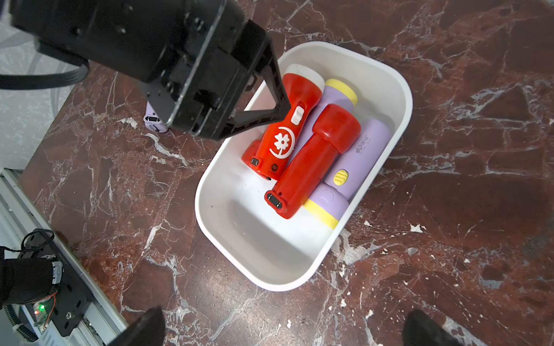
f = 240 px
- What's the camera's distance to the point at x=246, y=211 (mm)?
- Approx. 331mm.
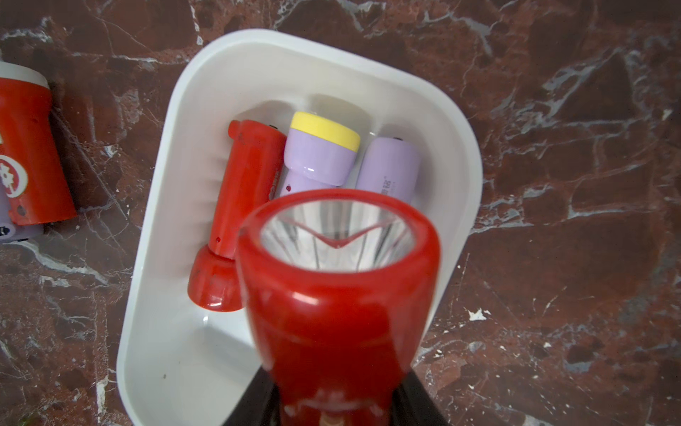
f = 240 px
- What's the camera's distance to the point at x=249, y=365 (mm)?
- Approx. 211mm.
